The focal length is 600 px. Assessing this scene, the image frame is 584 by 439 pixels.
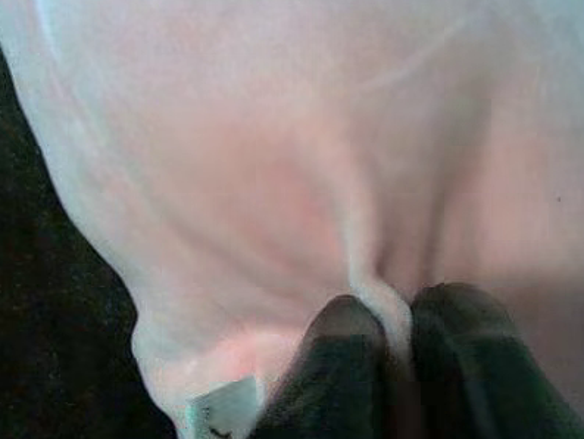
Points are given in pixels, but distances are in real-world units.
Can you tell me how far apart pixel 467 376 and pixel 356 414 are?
1.4 cm

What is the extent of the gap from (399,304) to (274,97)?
0.132 ft

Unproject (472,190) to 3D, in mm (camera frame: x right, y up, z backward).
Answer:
(32, 5, -105)

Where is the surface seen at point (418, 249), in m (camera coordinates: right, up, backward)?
(0.021, -0.005, -0.100)

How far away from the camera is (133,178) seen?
0.121 m

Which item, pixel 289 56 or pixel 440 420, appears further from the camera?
pixel 289 56

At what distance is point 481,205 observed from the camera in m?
0.105

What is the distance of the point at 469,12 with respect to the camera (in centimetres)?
11.1

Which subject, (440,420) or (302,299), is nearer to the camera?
(440,420)

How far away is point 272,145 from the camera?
102 millimetres

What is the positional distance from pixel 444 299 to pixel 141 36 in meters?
0.073

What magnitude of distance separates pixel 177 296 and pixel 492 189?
64mm

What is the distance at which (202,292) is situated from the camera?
0.379 feet

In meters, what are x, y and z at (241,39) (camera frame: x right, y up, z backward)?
(-0.008, 0.031, -0.106)

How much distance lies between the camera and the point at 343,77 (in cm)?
10.1

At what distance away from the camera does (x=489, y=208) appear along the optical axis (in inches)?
4.15

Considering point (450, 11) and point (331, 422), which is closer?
point (331, 422)

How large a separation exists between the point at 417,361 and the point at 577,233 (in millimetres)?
49

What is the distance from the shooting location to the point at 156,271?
0.409 feet

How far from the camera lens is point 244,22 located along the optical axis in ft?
0.348

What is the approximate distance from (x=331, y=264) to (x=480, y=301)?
25mm
